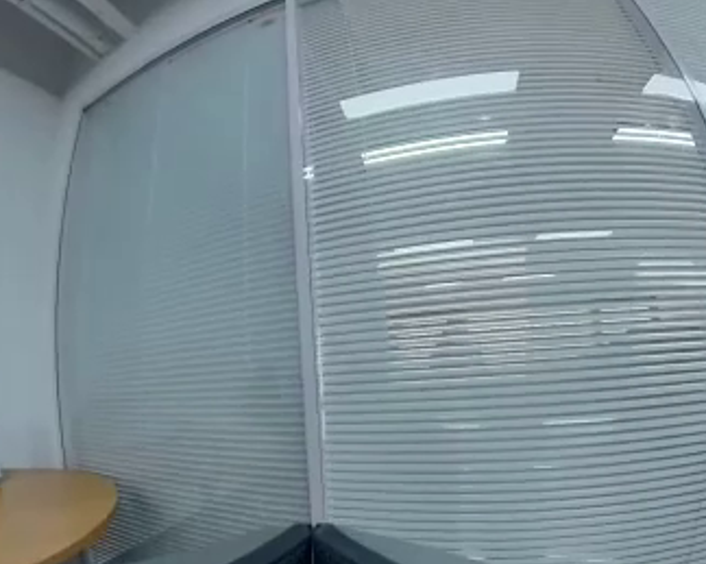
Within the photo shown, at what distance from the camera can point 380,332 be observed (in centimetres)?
67.4

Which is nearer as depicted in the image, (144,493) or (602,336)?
(602,336)

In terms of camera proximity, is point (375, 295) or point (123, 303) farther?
point (123, 303)

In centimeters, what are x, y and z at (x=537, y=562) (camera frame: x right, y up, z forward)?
(40.7, -54.6, 47.9)

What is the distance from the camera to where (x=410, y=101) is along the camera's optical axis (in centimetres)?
79.4

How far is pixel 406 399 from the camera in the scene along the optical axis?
628 mm

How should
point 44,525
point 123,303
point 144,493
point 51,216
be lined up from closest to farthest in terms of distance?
1. point 44,525
2. point 144,493
3. point 123,303
4. point 51,216

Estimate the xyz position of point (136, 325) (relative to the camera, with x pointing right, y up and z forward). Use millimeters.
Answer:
(-626, -100, 834)

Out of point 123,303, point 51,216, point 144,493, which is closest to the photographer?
point 144,493

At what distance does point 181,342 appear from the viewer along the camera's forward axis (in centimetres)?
78.2

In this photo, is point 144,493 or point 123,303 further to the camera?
point 123,303

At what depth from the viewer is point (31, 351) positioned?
2.854 ft

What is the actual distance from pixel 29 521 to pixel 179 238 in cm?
80.8

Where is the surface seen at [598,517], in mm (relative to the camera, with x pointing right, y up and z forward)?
(522, -436, 482)

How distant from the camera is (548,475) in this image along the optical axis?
1.741 ft

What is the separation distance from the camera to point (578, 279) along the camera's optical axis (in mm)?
617

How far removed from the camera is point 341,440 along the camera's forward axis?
0.63 metres

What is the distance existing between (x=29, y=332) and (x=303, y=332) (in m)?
1.09

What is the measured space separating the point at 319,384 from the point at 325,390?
0.02 metres

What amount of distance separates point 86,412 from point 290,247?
0.88 metres

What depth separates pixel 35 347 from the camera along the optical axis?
0.89m

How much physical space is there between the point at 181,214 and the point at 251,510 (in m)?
0.82

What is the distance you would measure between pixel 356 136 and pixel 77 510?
1.12 m
